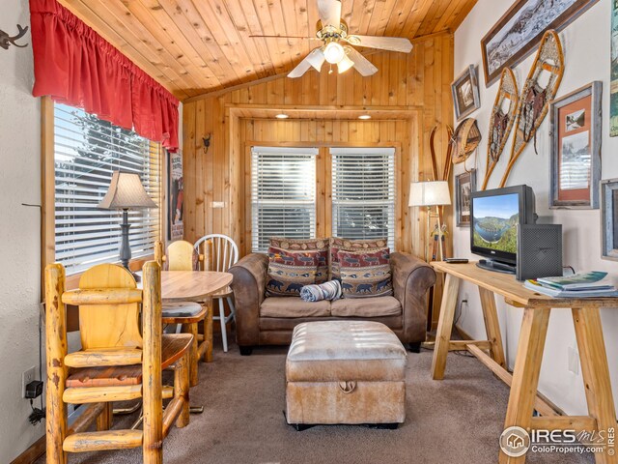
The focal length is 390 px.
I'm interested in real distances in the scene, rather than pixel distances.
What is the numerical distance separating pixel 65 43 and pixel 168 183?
1.78 metres

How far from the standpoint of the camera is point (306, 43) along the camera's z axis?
11.2ft

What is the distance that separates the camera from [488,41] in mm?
3096

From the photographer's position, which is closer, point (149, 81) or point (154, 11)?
point (154, 11)

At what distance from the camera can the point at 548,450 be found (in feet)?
6.25

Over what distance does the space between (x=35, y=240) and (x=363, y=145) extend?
323 centimetres

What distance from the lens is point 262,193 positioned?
4.35m

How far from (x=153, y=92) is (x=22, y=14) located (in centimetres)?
137

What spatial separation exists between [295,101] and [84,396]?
324cm

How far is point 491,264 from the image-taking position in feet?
8.12

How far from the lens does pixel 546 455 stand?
6.14 ft

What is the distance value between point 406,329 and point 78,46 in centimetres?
300

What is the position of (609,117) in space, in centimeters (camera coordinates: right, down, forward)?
(140, -53, 181)

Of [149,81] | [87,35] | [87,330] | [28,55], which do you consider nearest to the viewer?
[87,330]

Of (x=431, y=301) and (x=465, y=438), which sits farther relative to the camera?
(x=431, y=301)

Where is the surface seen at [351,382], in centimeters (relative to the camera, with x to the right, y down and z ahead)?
(22, 78, 203)

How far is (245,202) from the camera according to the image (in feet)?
14.3

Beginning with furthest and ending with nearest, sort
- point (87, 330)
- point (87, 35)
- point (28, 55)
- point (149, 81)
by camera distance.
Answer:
point (149, 81), point (87, 35), point (28, 55), point (87, 330)

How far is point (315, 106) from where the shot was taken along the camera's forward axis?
13.1 feet

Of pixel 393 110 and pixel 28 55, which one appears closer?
pixel 28 55

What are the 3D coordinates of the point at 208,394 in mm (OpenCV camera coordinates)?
(-651, 1050, 2516)

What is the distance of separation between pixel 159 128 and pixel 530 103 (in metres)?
2.79

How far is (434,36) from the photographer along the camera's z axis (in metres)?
3.94
